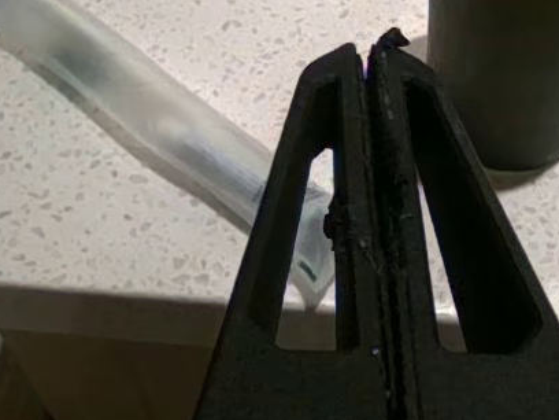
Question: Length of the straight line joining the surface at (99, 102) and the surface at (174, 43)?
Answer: approx 4.8 cm

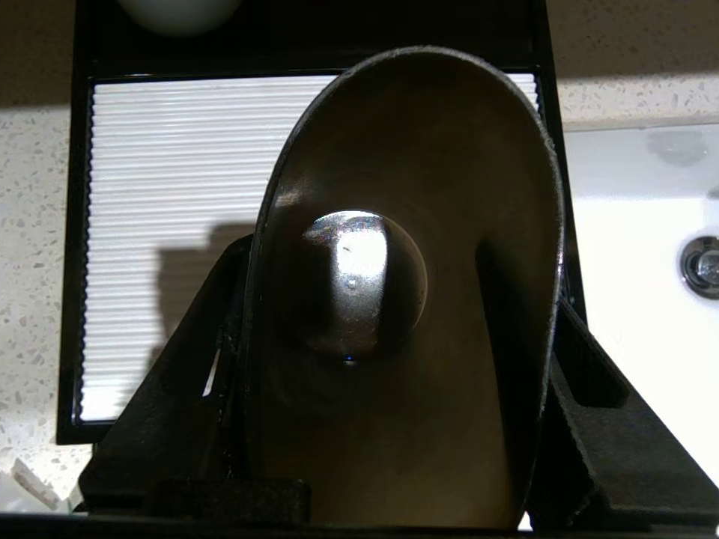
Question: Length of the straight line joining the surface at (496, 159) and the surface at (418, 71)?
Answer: approx 1.7 cm

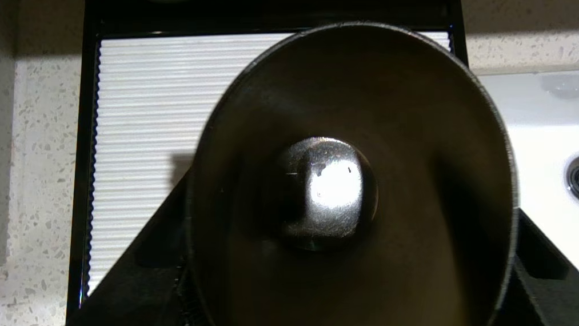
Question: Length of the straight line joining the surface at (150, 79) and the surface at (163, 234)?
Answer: approx 16.0 cm

